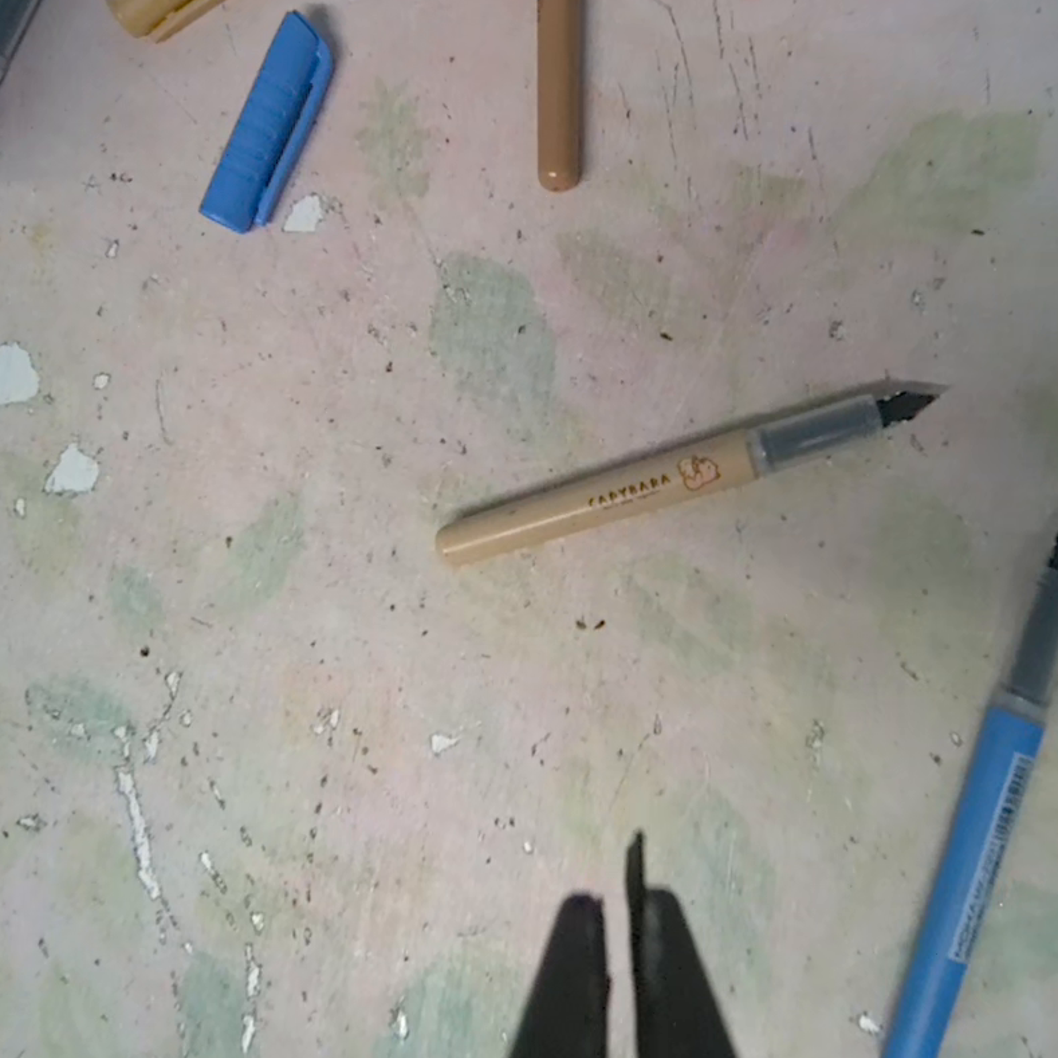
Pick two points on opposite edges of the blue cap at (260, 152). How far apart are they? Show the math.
Physical size ≈ 5.5 cm
Endpoints: (228, 227), (315, 31)
Size in pixels = √((315 - 228)² + (227 - 31)²) = 214 px
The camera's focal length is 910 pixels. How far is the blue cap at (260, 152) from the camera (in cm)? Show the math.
Depth = focal length × physical size / size in pixels = 910 × 5.5 / 214 = 23.4 cm
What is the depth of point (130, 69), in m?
0.268
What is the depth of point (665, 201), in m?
0.232
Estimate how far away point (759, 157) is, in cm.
22.8
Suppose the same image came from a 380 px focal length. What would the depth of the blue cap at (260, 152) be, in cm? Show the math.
Depth = focal length × physical size / size in pixels = 380 × 5.5 / 214 = 9.8 cm
